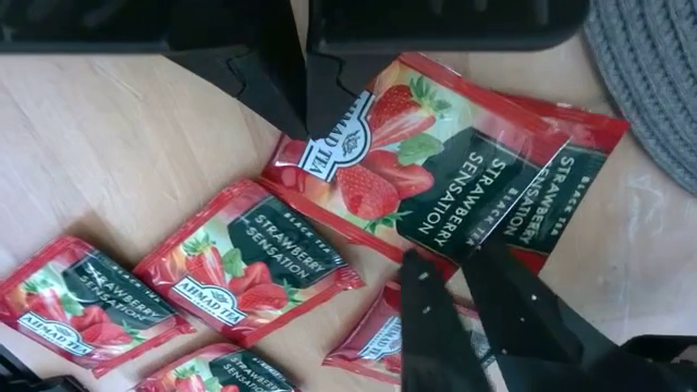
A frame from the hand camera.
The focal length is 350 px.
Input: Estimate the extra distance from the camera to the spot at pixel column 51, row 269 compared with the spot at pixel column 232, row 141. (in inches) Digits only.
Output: 0.8
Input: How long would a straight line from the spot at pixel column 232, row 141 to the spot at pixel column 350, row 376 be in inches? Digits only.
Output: 5.5
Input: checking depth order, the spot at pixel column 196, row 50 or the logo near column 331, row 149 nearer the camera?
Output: spot at pixel column 196, row 50
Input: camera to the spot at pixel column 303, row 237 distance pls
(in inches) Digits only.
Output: 5.2
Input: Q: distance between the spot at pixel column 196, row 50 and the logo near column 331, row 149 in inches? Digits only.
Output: 2.9
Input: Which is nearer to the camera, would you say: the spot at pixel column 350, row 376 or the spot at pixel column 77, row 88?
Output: spot at pixel column 77, row 88
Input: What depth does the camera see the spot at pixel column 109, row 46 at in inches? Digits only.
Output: 1.4
